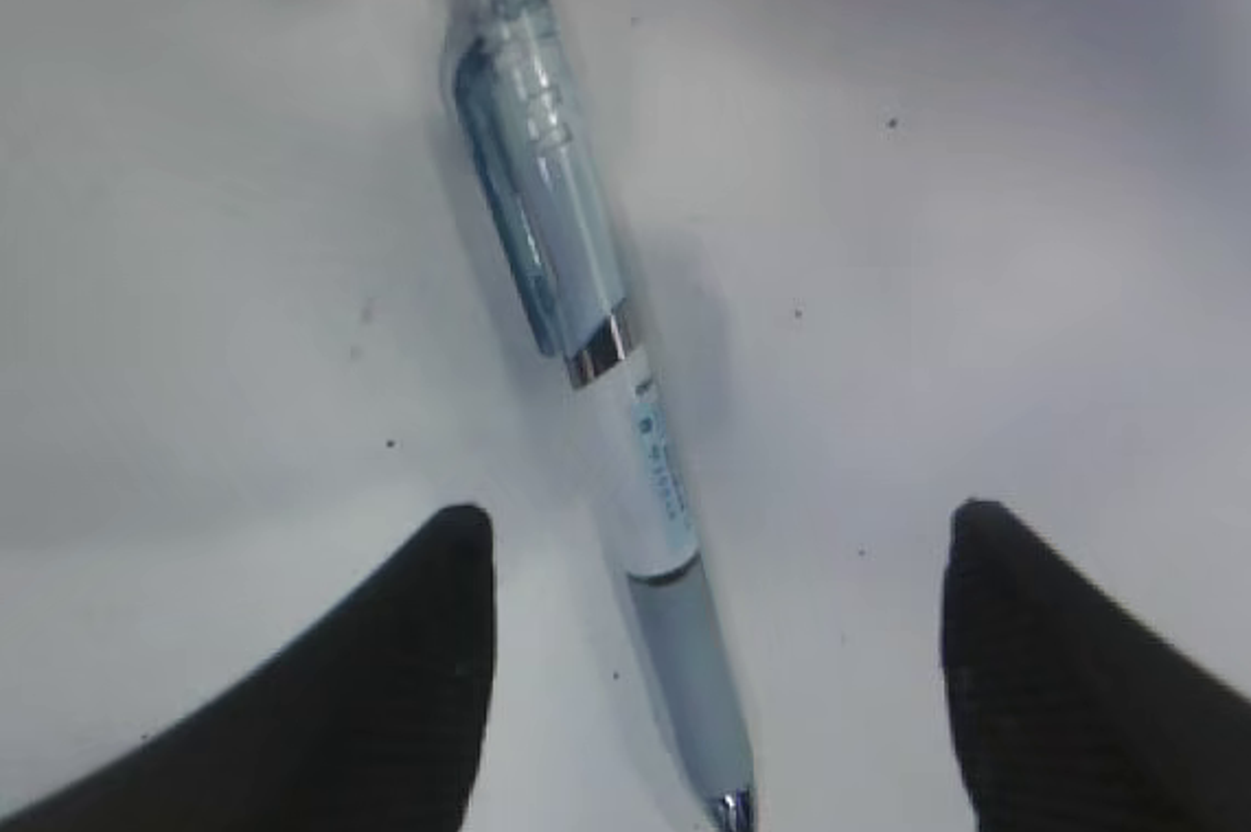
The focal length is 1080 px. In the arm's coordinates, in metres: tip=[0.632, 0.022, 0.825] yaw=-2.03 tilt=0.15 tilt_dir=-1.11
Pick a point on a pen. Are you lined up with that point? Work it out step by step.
Pen: at (592, 353)
Spot straight below the gripper: (692, 436)
Gap right in the picture ~ -0.014 m
Gap up in the picture ~ 0.017 m
Picture right, in the arm's axes = (cos(yaw), sin(yaw)) = (cos(-2.03), sin(-2.03)) = (-0.443, -0.896)
Picture up, in the arm's axes = (-sin(yaw), cos(yaw)) = (0.896, -0.443)
Move = gap right * picture right + gap up * picture up = -0.014 * (-0.443, -0.896) + 0.017 * (0.896, -0.443) = (0.021, 0.005) m
New position = tip + move = (0.632, 0.022) + (0.021, 0.005) = (0.653, 0.027) m
Distance to move = sqrt(0.021**2 + 0.005**2) = 0.022 m
Lined up (within 0.02 m)? 0.022 >= 0.02, so no
